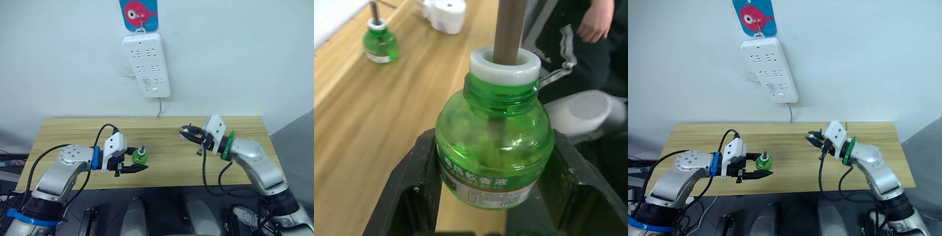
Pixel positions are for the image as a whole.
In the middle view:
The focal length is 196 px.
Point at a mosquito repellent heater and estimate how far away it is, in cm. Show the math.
Location: (447, 10)
Edges: (425, 17), (464, 17)
Size in pixels = 464 - 425 = 39 px
Real size ~ 7.0 cm
Depth = focal length * real size / size in pixels = 196 * 7.0 / 39 = 35.2 cm
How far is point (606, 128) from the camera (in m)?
0.320
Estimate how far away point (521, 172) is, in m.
0.063
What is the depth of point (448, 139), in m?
0.066
